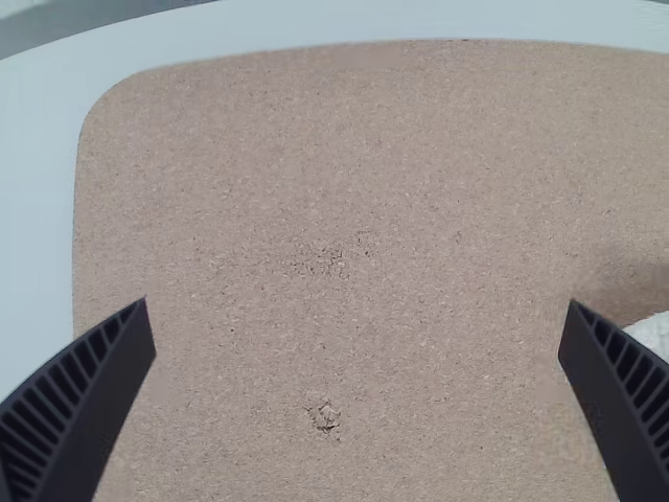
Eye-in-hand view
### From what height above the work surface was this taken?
0.257 m

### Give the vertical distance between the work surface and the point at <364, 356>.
0.000 m

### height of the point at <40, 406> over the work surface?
0.165 m

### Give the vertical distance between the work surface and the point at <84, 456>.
0.159 m

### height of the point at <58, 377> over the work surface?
0.158 m

